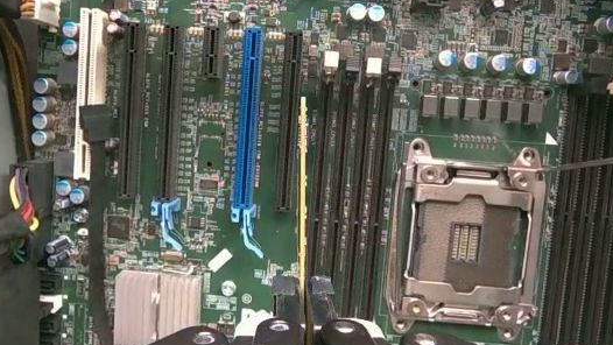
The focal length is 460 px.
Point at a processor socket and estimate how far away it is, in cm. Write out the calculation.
Position in the image: (465, 231)
Endpoints: (459, 323), (473, 163)
Span in the image = √((473 − 459)² + (323 − 163)²) = 161 px
Physical span ≈ 8.4 cm
Distance from the camera = focal length × physical span / span in the image = 460 × 8.4 / 161 = 24.0 cm
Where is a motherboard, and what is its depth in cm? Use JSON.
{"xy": [452, 78], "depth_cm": 23.4}
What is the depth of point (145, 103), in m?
0.242
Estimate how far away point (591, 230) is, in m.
0.234
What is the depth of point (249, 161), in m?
0.238
